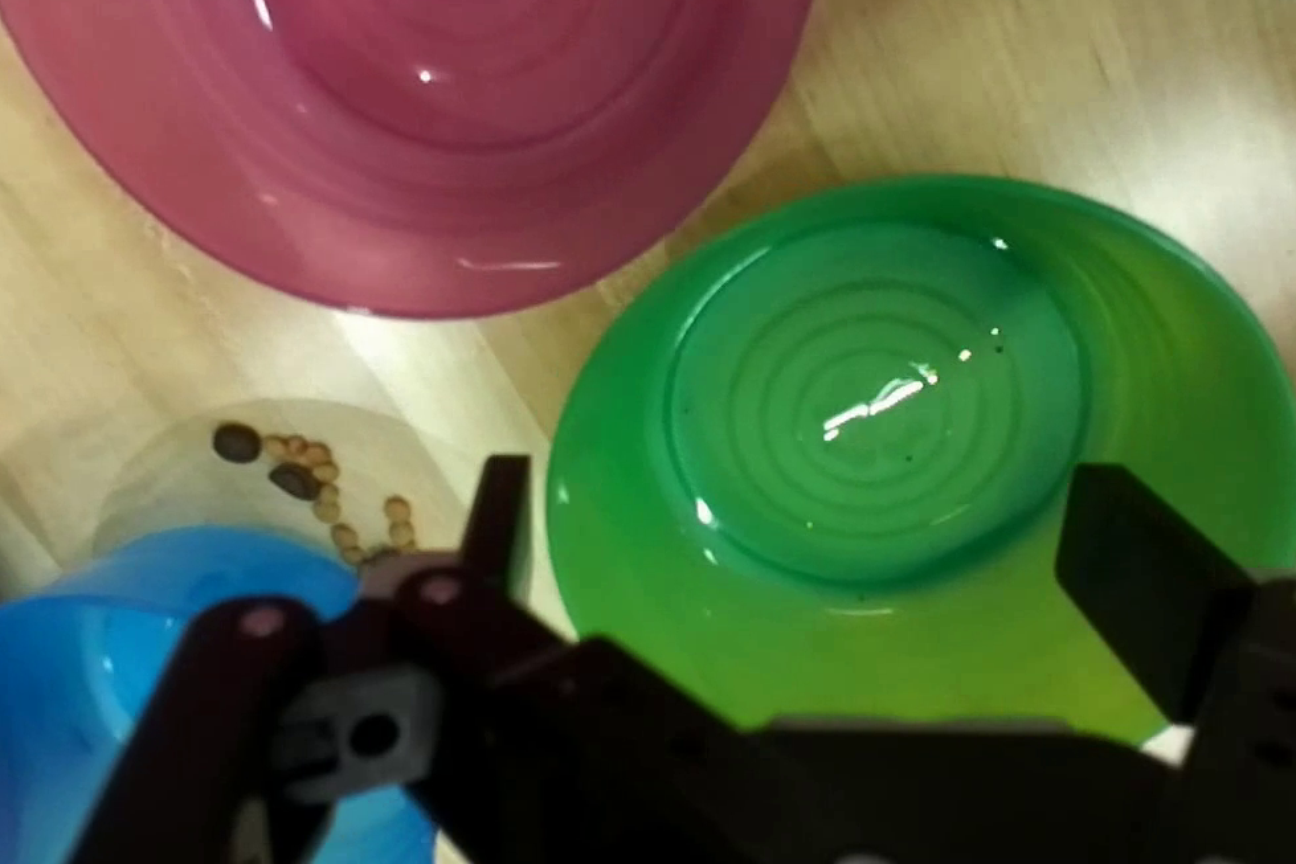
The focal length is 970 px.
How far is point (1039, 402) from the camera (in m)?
0.193
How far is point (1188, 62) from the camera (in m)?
0.167
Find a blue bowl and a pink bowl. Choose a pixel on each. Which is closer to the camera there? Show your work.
Blue bowl: pixel (27, 692), depth ≈ 22.9 cm
Pink bowl: pixel (437, 216), depth ≈ 17.5 cm
Comparison: 17.5 < 22.9
Answer: pink bowl
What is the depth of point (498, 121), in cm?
18.2
